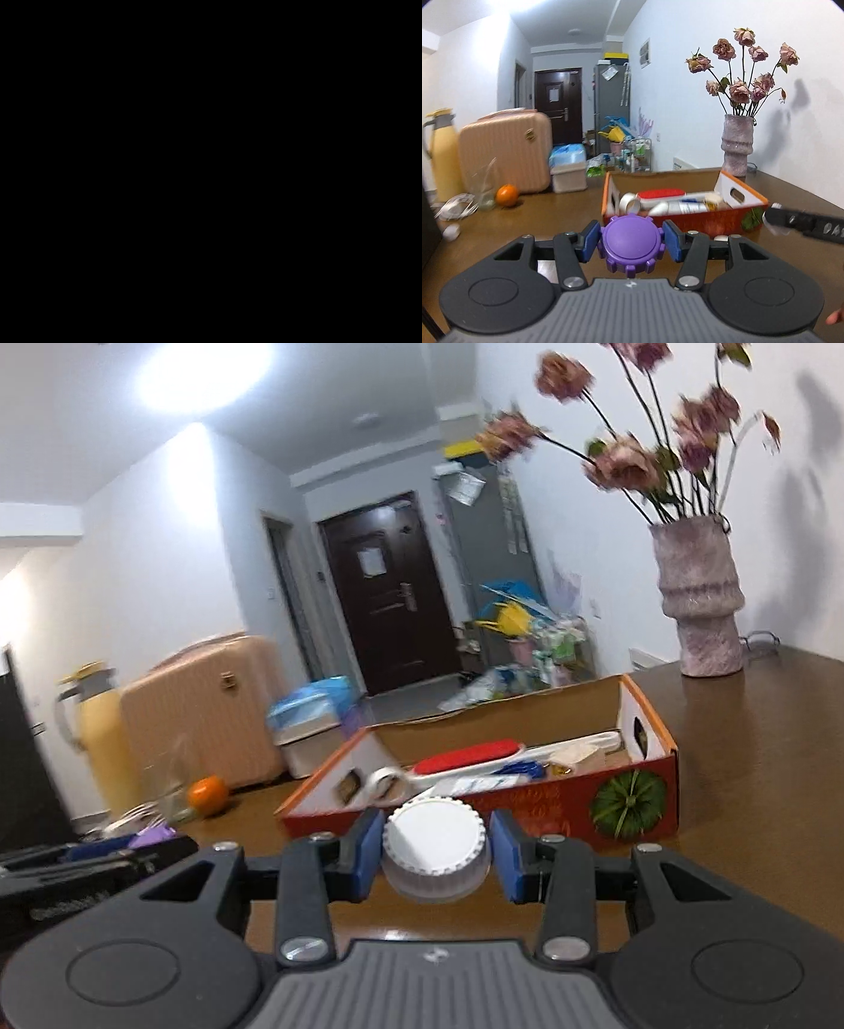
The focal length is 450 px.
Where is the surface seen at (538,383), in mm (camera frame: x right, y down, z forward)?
(143, -390, 459)

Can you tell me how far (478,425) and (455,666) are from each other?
2627 millimetres

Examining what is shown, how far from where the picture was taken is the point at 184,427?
2.50 metres

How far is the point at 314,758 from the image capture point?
653 millimetres

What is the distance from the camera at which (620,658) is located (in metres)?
1.71

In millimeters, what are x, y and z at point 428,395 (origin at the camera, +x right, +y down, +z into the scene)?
(30, -2572, 3339)

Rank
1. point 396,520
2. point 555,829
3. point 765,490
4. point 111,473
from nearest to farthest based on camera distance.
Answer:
point 555,829 → point 765,490 → point 111,473 → point 396,520

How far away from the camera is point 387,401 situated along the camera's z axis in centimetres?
329.9

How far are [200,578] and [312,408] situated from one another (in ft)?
5.43

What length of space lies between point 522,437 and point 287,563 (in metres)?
3.94

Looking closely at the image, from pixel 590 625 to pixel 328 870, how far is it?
2.14 meters

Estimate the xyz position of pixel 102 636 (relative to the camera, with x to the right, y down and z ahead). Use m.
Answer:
(-2.553, -0.445, 2.874)

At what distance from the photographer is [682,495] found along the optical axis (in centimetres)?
50.2

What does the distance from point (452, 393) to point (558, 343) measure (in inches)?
92.34

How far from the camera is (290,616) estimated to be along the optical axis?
3.76 m

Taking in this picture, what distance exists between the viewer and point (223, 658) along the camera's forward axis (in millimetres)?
631

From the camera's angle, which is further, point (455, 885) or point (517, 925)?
point (517, 925)

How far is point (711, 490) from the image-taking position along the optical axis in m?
0.48

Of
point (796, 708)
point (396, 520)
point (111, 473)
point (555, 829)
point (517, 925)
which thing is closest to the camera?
point (517, 925)

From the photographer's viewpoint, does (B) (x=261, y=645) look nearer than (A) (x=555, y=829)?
No

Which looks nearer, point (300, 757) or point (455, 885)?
point (455, 885)

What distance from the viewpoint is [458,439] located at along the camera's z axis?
136.59 inches

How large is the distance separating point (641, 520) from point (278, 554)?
347.8cm
